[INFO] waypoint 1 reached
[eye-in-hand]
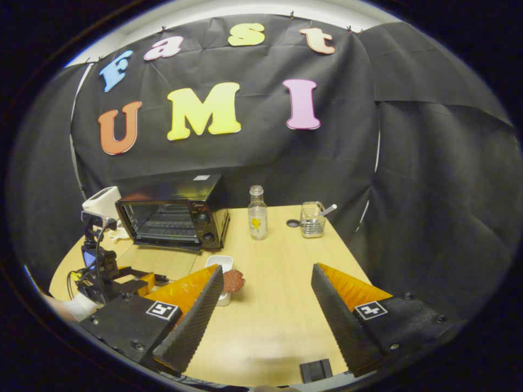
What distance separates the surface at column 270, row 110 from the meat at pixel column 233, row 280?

Approx. 76.0 cm

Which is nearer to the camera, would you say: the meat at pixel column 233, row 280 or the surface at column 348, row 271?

The meat at pixel column 233, row 280

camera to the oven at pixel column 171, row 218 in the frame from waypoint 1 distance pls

Approx. 61.2 cm

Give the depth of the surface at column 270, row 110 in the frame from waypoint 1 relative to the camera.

Approx. 70.7 cm

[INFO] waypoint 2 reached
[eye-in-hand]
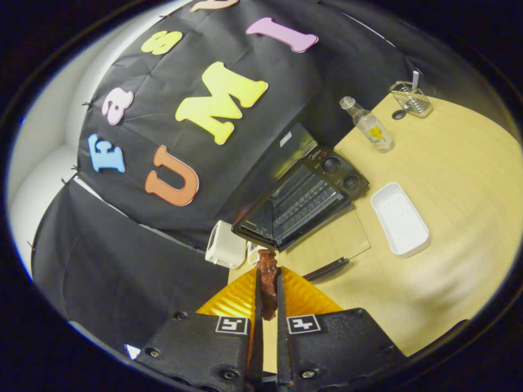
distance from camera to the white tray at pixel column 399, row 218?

Approx. 27.1 cm

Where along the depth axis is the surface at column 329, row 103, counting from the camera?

Approx. 58.3 cm

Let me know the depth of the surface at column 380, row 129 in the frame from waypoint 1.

Approx. 69.5 cm

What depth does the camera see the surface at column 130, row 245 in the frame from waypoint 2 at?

Approx. 70.3 cm

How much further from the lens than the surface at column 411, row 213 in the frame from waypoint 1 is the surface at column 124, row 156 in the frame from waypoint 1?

Approx. 14.4 cm

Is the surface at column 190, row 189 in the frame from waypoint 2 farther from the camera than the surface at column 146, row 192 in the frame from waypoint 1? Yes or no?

Yes

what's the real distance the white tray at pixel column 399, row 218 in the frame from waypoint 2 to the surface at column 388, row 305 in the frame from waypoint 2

Approx. 19.6 cm

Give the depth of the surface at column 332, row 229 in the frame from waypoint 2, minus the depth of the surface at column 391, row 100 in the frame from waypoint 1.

-8.9 cm

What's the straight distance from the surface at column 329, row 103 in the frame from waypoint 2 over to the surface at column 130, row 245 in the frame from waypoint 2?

Approx. 123.1 cm

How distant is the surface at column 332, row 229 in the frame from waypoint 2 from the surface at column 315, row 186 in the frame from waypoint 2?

Approx. 16.1 cm

